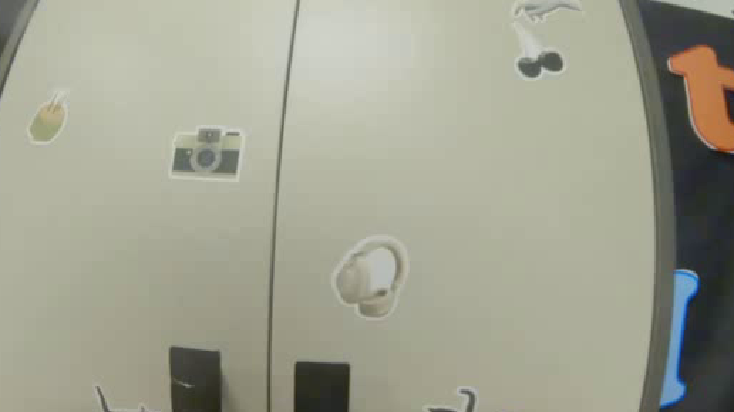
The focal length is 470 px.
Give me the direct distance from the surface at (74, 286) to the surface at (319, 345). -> 6.9 inches
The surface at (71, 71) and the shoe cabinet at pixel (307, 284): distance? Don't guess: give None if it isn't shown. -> 10.5 inches
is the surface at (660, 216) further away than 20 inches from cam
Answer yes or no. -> no
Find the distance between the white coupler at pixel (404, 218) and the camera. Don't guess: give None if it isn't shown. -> None
